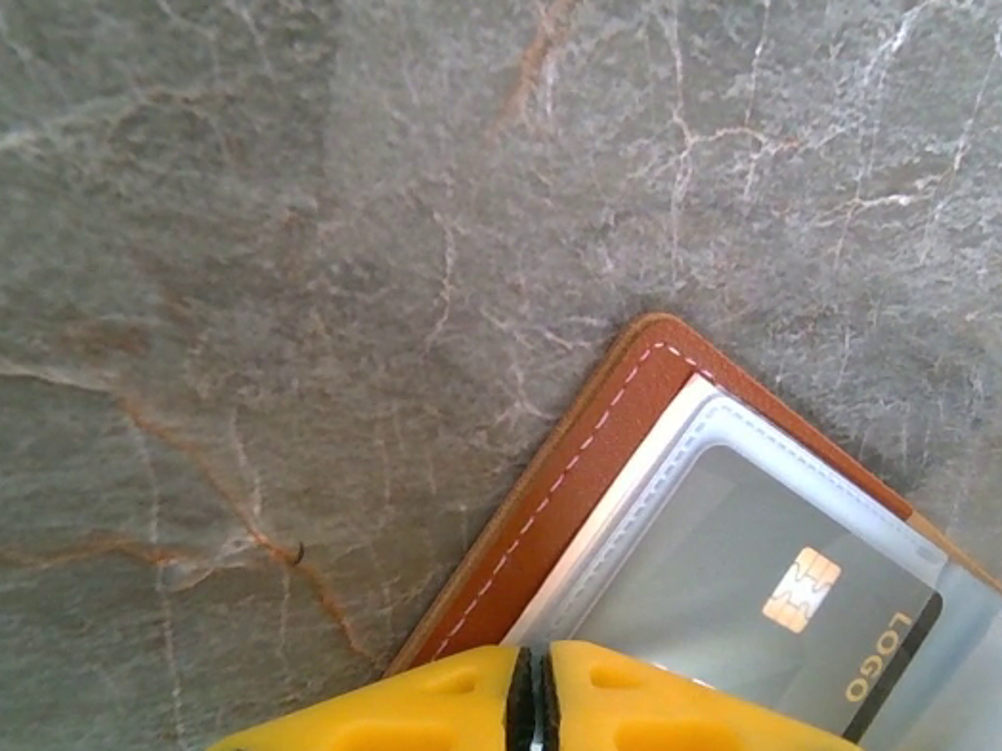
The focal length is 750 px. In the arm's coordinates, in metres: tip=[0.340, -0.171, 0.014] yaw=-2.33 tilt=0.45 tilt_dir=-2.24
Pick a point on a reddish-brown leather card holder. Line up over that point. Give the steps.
Reddish-brown leather card holder: pixel (568, 492)
Spot straight below the gripper: (514, 652)
Offset right in the image: about 0.006 m
Offset up in the image: about 0.025 m
Image right, in the arm's axes = (cos(yaw), sin(yaw)) = (cos(-2.33), sin(-2.33)) = (-0.688, -0.725)
Image up, in the arm's axes = (-sin(yaw), cos(yaw)) = (0.725, -0.688)
Move = offset right * image right + offset up * image up = 0.006 * (-0.688, -0.725) + 0.025 * (0.725, -0.688) = (0.014, -0.022) m
Target = tip + move = (0.340, -0.171) + (0.014, -0.022) = (0.354, -0.193) m
Length of the move = sqrt(0.014^2 + (-0.022)^2) = 0.026 m
Lined up to begin with (within 0.02 m)? 0.026 >= 0.02, so no
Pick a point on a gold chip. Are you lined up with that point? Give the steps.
Gold chip: pixel (798, 589)
Spot straight below the gripper: (514, 652)
Offset right in the image: about 0.038 m
Offset up in the image: about 0.004 m
Image right, in the arm's axes = (cos(yaw), sin(yaw)) = (cos(-2.33), sin(-2.33)) = (-0.688, -0.725)
Image up, in the arm's axes = (-sin(yaw), cos(yaw)) = (0.725, -0.688)
Move = offset right * image right + offset up * image up = 0.038 * (-0.688, -0.725) + 0.004 * (0.725, -0.688) = (-0.023, -0.030) m
Target = tip + move = (0.340, -0.171) + (-0.023, -0.030) = (0.317, -0.201) m
Length of the move = sqrt((-0.023)^2 + (-0.030)^2) = 0.038 m
Lined up (within 0.02 m)? 0.038 >= 0.02, so no
